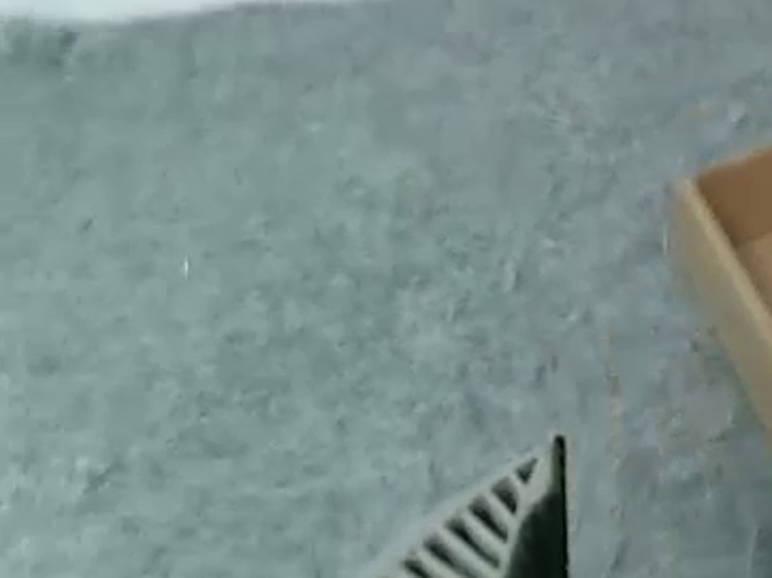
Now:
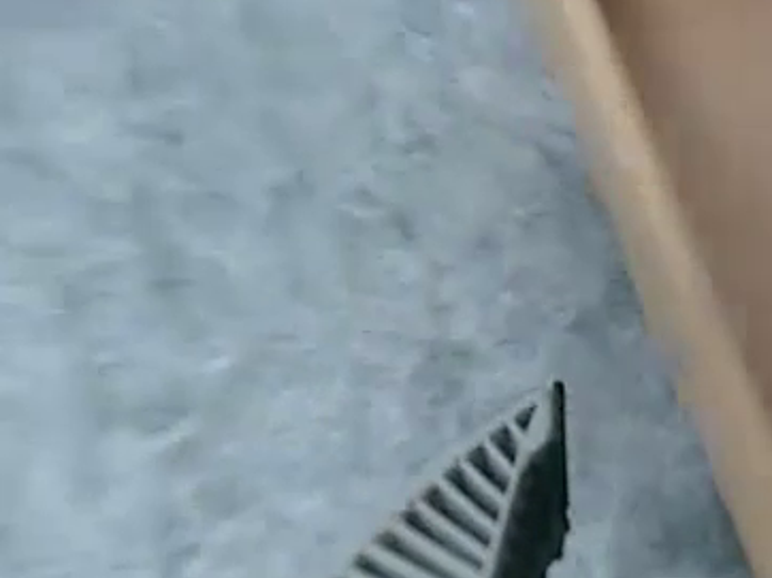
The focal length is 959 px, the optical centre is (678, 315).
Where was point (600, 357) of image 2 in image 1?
[736, 458]
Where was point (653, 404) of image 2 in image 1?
out of view
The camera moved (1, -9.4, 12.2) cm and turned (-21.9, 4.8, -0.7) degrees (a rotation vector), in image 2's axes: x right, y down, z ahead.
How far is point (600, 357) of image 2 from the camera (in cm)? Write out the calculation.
Same point in image 1: (736, 458)
Lens distortion: small
Corrected for the turn = (736, 458) rotated by (21.9, -4.8, 0.7) degrees = (655, 86)
Parallax in y = 86 − 357 = -271 px
Pixels from centre = 86 − 315 = -229 px
Depth = (focal length × move down − pixels from centre × move ahead) ÷ parallax = (959 × (-9.4) − (-229) × 12.2) ÷ (-271) = (-9014.6 − (-2793.8)) ÷ (-271) = -6220.8 ÷ (-271) = 23.0 cm
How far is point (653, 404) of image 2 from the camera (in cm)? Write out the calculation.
Same point in image 1: out of view, so can't triangulate
Estimated depth ≈ 23.0 cm
